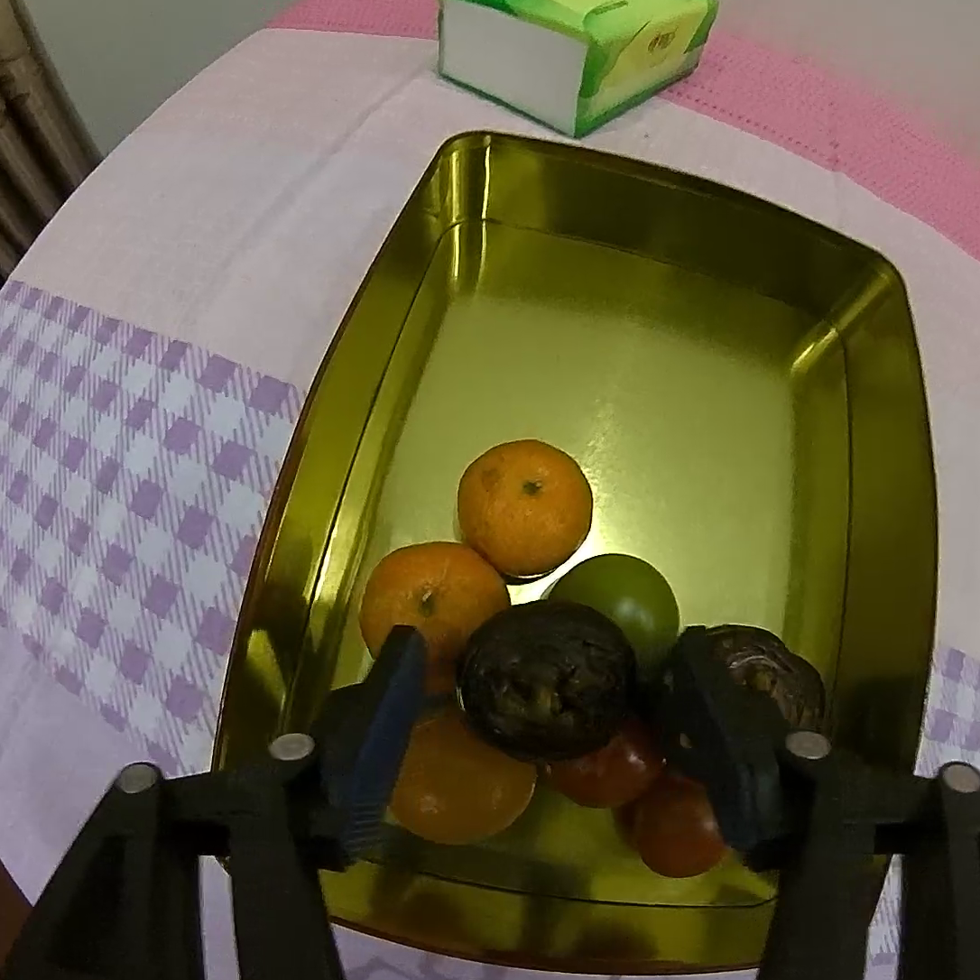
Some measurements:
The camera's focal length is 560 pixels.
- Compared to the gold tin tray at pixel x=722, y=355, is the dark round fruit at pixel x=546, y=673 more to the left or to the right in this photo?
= left
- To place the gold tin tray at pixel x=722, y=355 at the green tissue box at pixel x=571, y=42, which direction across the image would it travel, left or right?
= left
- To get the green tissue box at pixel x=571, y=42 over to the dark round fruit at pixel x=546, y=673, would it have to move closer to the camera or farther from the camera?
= closer
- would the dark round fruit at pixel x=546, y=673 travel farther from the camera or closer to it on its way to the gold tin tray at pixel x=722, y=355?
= farther
